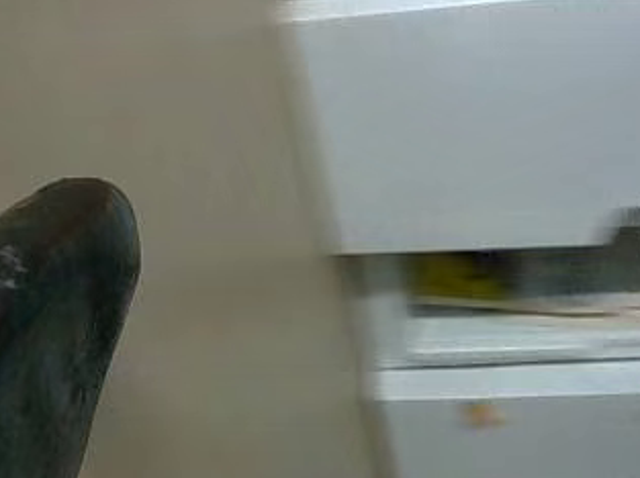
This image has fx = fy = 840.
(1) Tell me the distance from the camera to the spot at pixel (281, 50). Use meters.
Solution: Maybe 0.386 meters.
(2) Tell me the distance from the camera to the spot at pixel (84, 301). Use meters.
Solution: Maybe 0.084 meters.
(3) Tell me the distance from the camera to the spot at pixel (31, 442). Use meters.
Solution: Maybe 0.073 meters.
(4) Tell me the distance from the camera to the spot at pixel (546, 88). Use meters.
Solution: Maybe 0.409 meters.
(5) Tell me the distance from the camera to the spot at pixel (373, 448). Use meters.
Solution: Maybe 0.595 meters.
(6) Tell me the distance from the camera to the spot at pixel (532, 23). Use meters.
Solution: Maybe 0.388 meters.
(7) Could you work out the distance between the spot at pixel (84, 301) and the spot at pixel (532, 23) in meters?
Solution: approx 0.345 meters
